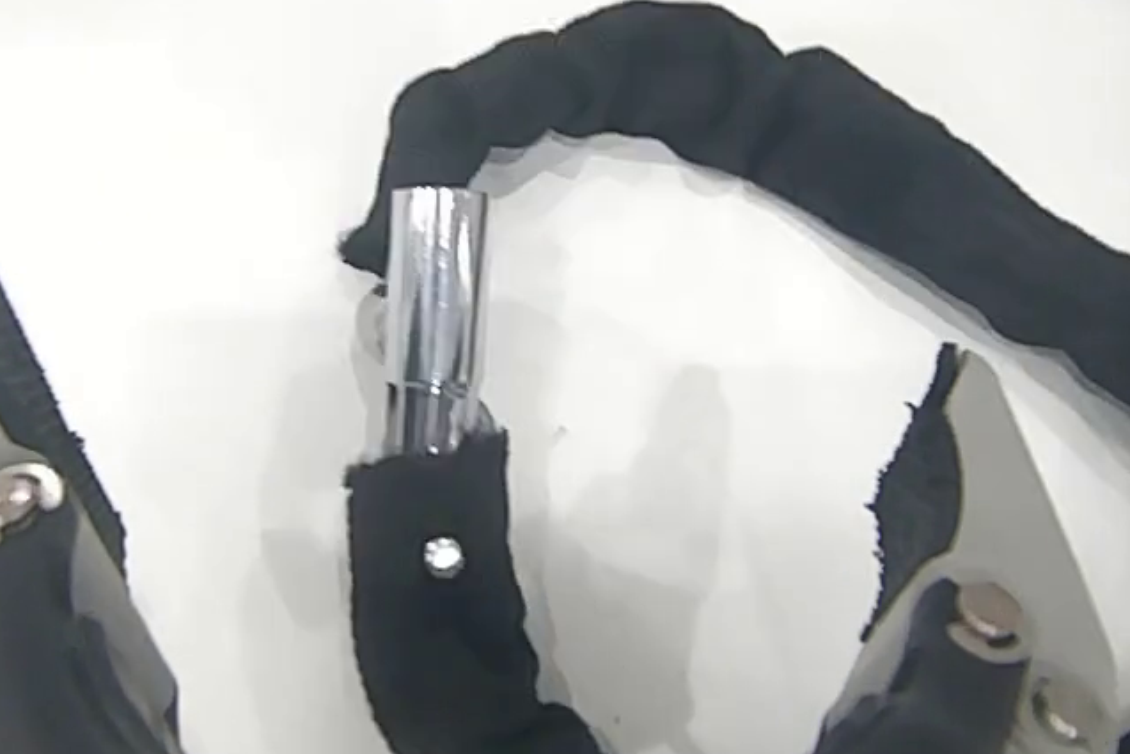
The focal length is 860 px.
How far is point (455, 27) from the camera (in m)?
0.219
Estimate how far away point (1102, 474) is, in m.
0.175
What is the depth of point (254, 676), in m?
0.159
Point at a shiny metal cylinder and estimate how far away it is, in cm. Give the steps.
Location: (433, 275)
Endpoints: (428, 452), (437, 186)
Size in the image = sqrt((437 - 428)^2 + (452 - 186)^2) = 266 px
Physical size: about 4.7 cm
Depth = focal length * physical size / size in the image = 860 * 4.7 / 266 = 15.2 cm
